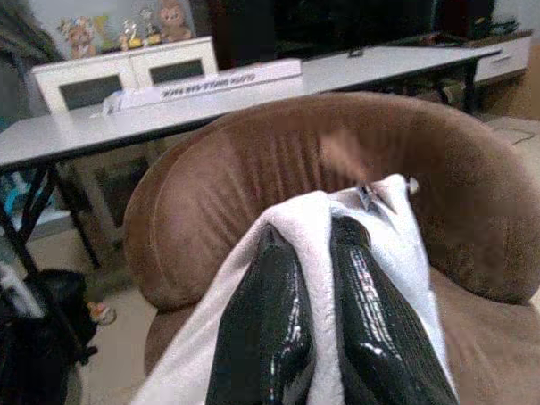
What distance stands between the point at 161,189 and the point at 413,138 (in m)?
0.57

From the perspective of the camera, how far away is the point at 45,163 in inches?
35.41

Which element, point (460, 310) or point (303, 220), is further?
point (460, 310)

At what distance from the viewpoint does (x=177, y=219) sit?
2.577 ft

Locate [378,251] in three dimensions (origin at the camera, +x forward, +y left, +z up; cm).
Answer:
(9.9, -2.9, -1.3)

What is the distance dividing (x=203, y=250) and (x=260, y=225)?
2.443 ft

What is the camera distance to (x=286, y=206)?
0.09 metres

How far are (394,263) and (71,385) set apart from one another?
133.5 centimetres

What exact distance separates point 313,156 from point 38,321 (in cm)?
96.5

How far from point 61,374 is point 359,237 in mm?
1251

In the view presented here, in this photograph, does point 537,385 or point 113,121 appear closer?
point 537,385

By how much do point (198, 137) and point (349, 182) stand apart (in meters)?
0.38

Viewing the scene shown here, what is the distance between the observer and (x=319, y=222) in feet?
0.27

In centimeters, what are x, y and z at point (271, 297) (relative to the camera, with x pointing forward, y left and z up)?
(6.6, 0.0, -1.7)

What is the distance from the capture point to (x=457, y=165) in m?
0.73

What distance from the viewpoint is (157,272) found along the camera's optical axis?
0.75 meters

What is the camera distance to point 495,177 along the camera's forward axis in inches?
26.77

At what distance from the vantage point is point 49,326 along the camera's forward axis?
1125 millimetres

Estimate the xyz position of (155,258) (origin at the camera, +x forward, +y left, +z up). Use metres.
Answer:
(0.749, 0.233, -0.114)

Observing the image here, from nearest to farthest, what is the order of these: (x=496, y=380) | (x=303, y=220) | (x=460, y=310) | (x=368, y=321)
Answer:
1. (x=368, y=321)
2. (x=303, y=220)
3. (x=496, y=380)
4. (x=460, y=310)

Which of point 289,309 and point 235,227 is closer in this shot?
point 289,309

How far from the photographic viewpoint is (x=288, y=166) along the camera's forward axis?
900 millimetres

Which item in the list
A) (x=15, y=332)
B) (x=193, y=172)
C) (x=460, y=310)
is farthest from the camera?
(x=15, y=332)
